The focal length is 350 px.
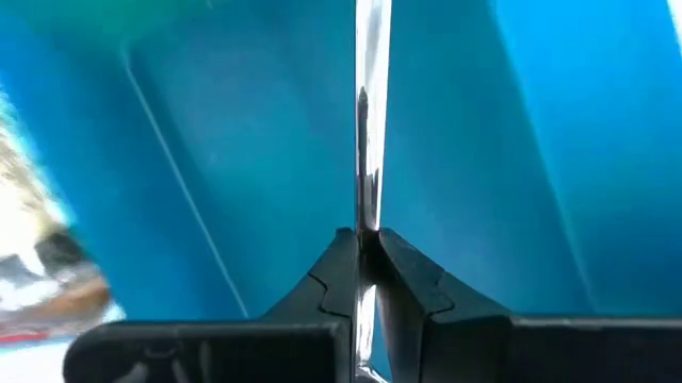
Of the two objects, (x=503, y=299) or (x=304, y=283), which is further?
(x=503, y=299)

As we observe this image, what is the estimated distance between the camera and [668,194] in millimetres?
123

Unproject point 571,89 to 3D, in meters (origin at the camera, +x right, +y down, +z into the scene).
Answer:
(0.095, -0.040, 0.139)

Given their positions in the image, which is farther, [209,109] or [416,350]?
[209,109]

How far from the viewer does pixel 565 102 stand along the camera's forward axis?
14.4 centimetres

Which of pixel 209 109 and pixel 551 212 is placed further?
pixel 551 212

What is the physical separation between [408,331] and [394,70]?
122 mm

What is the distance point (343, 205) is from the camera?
15.9cm

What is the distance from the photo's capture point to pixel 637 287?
0.497 feet

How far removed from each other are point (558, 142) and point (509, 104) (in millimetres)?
28

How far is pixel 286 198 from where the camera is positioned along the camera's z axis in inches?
6.09

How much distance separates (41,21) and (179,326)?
0.123 meters

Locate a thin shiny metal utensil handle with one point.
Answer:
(368, 128)

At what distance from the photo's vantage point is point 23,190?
10.0 cm

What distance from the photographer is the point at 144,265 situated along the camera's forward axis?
0.389 feet

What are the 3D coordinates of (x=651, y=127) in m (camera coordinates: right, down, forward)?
(0.109, -0.021, 0.119)

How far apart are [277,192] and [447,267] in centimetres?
9.2

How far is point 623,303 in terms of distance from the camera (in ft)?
0.532
